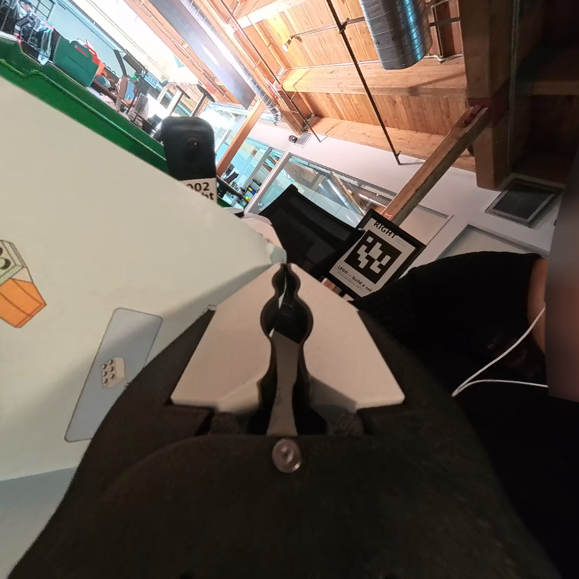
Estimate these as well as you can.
What's the distance between the surface at <485, 52> and the surface at <45, 343>?
[A] 5.04 m
[B] 3.13 m
[C] 8.13 m
[D] 13.10 m
Answer: [B]
What distance separates the surface at <440, 80> from the camera?
[A] 5.13 m
[B] 2.73 m
Answer: [B]
Which object lies further away from the lens, the surface at <200, 274> or the surface at <226, 9>?
[A] the surface at <226, 9>
[B] the surface at <200, 274>
Answer: [A]
Am I right that the surface at <45, 343> is closer to the camera than the surface at <486, 385>, or not?
[A] Yes
[B] No
Answer: [A]
Work out how far the surface at <109, 228> is from the camera's viewpoint.
[A] 0.27 m
[B] 0.09 m
[C] 0.15 m
[D] 0.47 m
Answer: [B]
How much distance separates the camera from the surface at <485, 52>?
[A] 1.02 m
[B] 3.66 m
[C] 1.94 m
Answer: [C]
How long would a straight line from the surface at <109, 228> to the surface at <486, 385> be?
[A] 0.17 m
[B] 0.35 m
[C] 0.73 m
Answer: [B]
